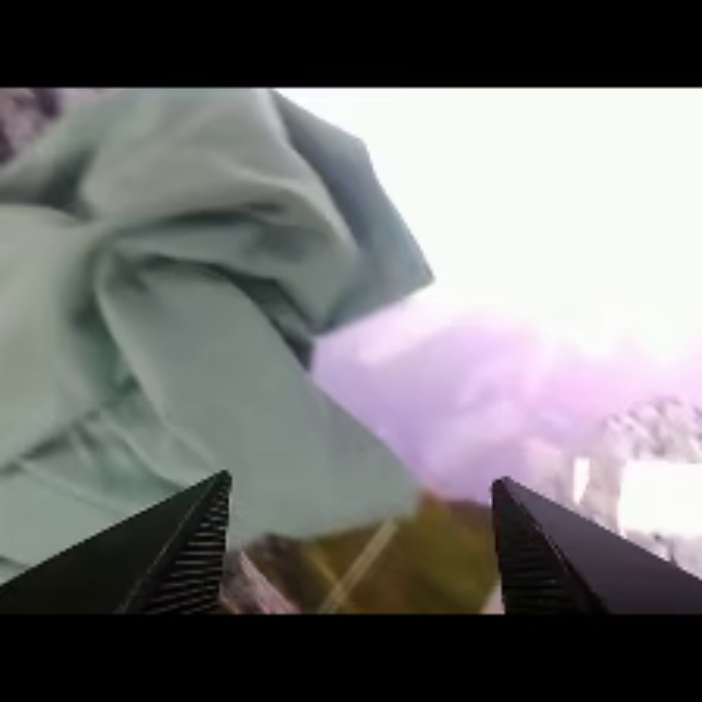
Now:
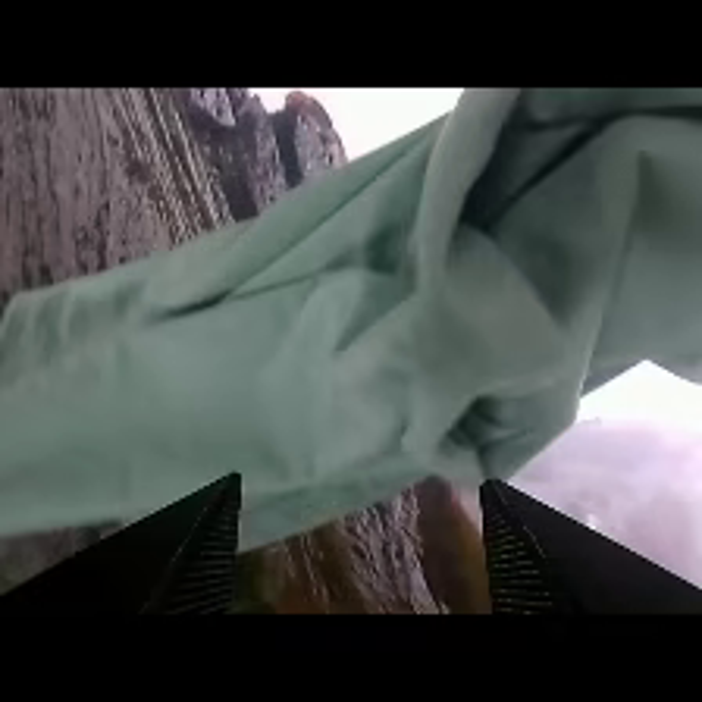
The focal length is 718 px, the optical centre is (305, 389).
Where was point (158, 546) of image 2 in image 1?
on the gripper
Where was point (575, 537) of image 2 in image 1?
on the gripper
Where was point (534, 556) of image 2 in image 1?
on the gripper
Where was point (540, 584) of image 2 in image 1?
on the gripper
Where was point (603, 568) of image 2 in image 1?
on the gripper
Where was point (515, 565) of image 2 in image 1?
on the gripper
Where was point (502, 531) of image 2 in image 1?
on the gripper
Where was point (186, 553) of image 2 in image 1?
on the gripper
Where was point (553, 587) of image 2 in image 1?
on the gripper
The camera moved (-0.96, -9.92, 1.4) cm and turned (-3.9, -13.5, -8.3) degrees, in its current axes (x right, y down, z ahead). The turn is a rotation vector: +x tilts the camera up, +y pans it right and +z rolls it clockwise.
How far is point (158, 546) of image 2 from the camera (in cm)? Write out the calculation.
In image 1: it moves with the camera, so can't triangulate
Depth by eye ≈ 12.3 cm
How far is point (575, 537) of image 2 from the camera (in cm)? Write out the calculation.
In image 1: it moves with the camera, so can't triangulate
Depth by eye ≈ 12.7 cm
